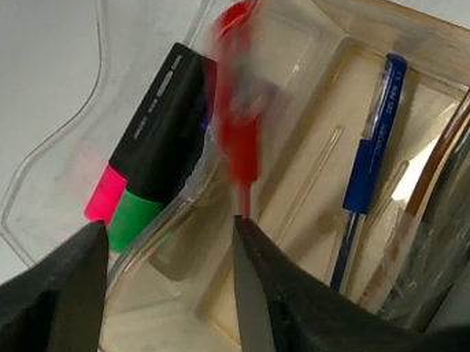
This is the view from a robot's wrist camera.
Query: Quick sanity check: is the blue pen closer than 0.2 m to the end effector tips?
Result: yep
Query: Check whether the red pen clip sits less than 0.12 m away from the jaw tips.
Result: yep
